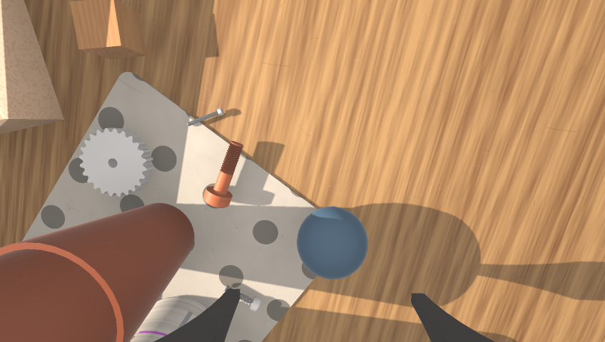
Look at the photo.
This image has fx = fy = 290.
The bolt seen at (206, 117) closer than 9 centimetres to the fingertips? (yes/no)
no
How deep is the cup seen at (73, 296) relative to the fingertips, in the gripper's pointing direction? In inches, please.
0.2
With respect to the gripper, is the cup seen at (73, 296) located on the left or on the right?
left
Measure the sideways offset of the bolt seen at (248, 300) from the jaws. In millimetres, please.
left: 56
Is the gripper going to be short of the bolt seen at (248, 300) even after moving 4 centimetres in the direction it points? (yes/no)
yes
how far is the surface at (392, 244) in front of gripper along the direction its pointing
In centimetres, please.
6.0
